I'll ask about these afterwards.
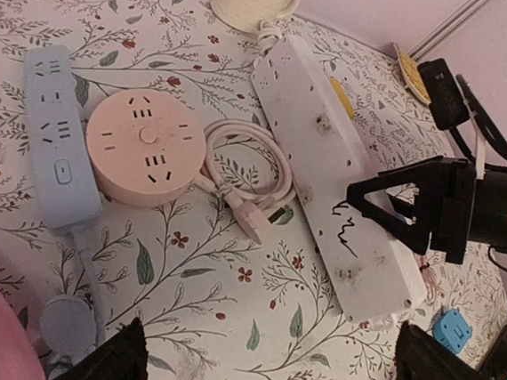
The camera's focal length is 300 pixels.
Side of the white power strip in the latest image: right.
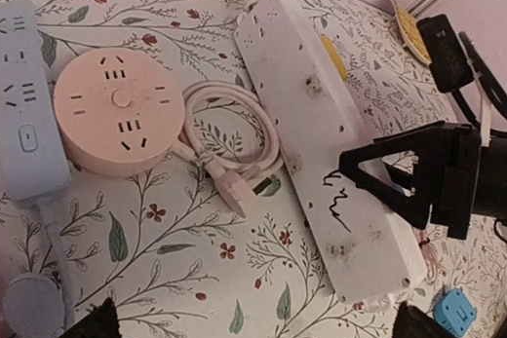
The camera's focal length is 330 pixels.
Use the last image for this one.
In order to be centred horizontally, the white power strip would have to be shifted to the left.
